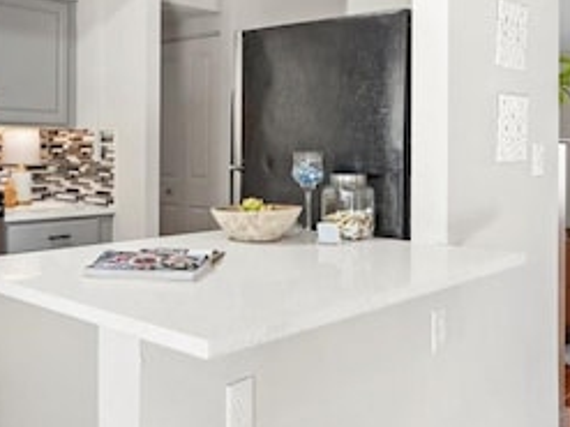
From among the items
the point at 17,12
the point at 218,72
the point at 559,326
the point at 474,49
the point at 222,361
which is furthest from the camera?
the point at 218,72

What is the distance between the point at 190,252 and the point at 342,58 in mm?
1098

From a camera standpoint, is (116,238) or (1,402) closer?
(1,402)

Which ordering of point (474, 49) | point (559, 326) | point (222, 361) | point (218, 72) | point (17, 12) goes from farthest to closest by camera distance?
1. point (218, 72)
2. point (17, 12)
3. point (559, 326)
4. point (474, 49)
5. point (222, 361)

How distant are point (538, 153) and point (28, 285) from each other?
2098mm

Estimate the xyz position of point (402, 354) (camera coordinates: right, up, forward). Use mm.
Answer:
(307, -375, 2097)

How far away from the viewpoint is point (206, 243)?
208 cm

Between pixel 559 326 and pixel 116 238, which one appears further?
pixel 116 238

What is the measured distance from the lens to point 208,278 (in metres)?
1.56

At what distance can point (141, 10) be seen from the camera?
12.3ft

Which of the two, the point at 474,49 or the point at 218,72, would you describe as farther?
the point at 218,72

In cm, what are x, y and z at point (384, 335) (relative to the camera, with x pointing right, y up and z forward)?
(25, -31, 201)

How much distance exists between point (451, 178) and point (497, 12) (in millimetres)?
645

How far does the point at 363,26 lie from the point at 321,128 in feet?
1.22

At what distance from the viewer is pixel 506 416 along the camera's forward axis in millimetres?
2702

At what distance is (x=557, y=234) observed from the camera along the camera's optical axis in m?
3.14

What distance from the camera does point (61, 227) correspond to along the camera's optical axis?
3721mm

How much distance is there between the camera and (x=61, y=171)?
168 inches

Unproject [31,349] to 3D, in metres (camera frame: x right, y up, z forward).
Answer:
(-0.57, -0.30, 1.61)

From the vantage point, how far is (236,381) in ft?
5.09

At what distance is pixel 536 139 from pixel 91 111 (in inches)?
94.0

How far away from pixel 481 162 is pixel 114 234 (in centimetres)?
216

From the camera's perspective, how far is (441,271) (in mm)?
1693
